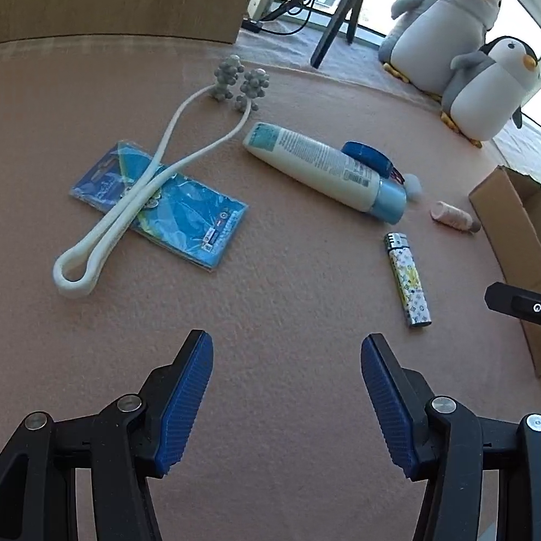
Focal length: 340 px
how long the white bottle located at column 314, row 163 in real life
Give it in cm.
14.3 cm.
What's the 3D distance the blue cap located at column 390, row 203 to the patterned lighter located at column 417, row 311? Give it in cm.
9.1 cm.
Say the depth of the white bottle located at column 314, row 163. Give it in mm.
258 mm.
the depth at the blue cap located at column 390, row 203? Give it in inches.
10.6 in.
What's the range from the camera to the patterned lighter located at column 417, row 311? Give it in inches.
9.6 in.
